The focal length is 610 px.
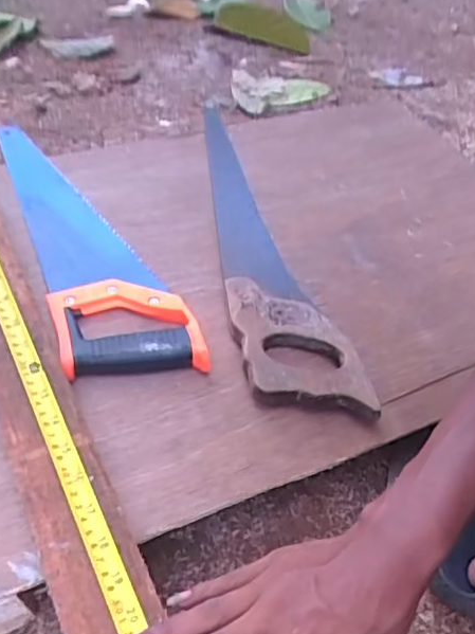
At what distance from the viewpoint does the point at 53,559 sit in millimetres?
379

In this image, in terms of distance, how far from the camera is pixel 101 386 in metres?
0.515

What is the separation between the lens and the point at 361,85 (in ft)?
3.782

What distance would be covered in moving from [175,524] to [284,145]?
529 mm

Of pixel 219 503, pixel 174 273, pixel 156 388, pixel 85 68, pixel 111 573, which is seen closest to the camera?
pixel 111 573

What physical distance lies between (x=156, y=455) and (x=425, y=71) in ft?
3.435

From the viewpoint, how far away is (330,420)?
19.77 inches

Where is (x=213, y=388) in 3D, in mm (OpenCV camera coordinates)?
(-21, 62, 520)

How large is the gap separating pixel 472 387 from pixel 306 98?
2.611 ft

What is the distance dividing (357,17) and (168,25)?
0.432 meters

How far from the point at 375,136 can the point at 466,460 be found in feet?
1.861

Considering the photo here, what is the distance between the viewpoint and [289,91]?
1.088 meters

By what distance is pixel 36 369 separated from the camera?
473 millimetres

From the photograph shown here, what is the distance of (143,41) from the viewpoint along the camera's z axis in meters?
1.262

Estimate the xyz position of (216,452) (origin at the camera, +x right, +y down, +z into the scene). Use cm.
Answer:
(-1.7, 10.9, 47.9)

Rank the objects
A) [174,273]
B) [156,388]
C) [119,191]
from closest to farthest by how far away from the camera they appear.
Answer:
[156,388] < [174,273] < [119,191]

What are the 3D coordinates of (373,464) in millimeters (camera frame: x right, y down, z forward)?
(128, 138, 550)

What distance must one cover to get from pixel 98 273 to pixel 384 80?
797 millimetres

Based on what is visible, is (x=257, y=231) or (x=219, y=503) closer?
(x=219, y=503)

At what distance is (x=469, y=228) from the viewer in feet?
2.273

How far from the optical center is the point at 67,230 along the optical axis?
25.99 inches

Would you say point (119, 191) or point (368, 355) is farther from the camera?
point (119, 191)

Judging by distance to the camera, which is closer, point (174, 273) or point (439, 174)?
point (174, 273)
